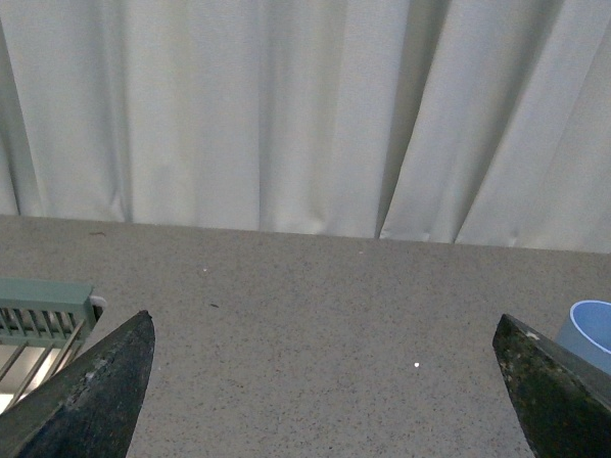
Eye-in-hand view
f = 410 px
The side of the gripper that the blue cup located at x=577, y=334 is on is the right.
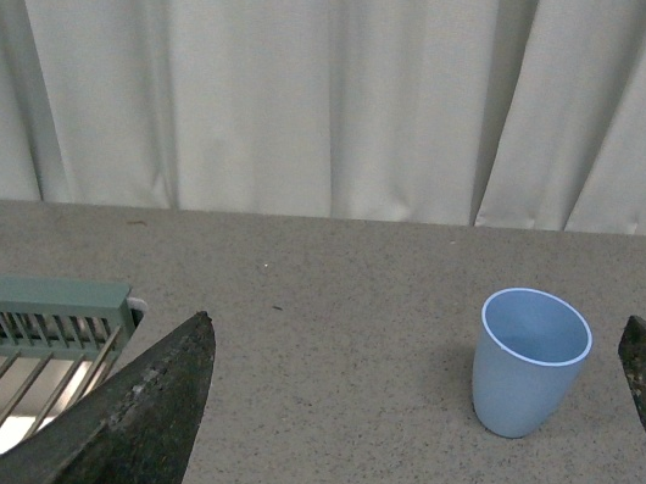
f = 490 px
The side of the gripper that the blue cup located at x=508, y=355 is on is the right.
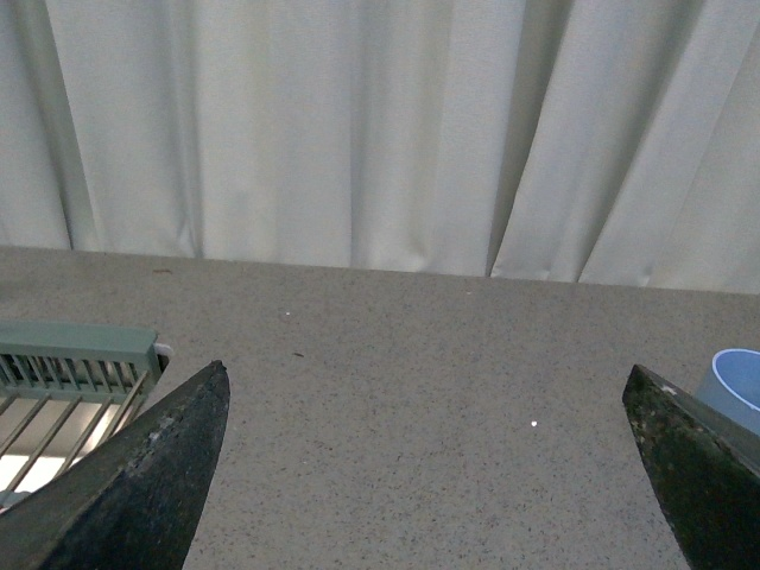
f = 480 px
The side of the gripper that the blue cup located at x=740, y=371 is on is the right.
